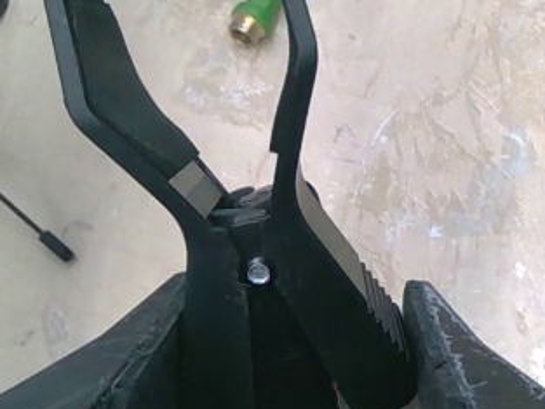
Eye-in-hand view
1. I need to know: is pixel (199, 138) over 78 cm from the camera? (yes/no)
no
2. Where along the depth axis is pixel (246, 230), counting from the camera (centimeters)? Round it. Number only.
11
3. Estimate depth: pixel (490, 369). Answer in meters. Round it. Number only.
0.10
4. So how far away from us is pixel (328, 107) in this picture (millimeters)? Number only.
476
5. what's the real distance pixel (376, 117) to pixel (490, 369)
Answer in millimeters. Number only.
384
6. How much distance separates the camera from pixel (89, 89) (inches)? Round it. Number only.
4
